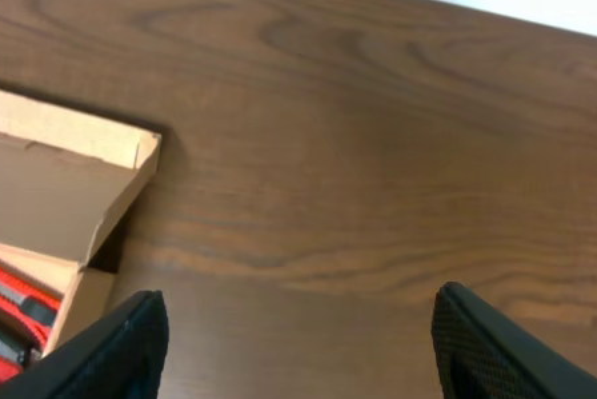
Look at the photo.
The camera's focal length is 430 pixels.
To center the gripper on the red utility knife at pixel column 3, row 290, go left or right?
Answer:
left
In the approach direction, what's the distance between the fingertips and the red utility knife at pixel column 3, row 290?
Answer:
20.9 centimeters
